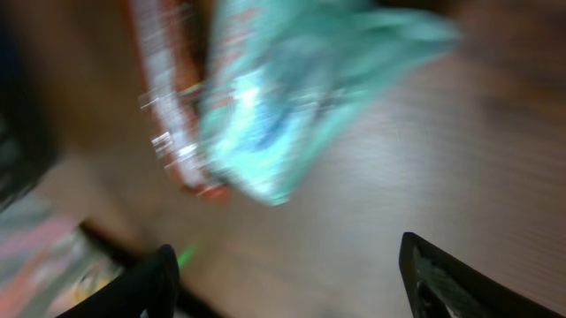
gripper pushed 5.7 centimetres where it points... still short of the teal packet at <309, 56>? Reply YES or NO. NO
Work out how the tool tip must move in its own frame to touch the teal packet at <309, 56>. right by 1.0 centimetres, up by 6.2 centimetres, forward by 3.0 centimetres
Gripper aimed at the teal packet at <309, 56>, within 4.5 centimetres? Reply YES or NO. NO
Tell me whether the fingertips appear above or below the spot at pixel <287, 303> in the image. above
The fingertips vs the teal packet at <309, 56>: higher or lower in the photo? lower
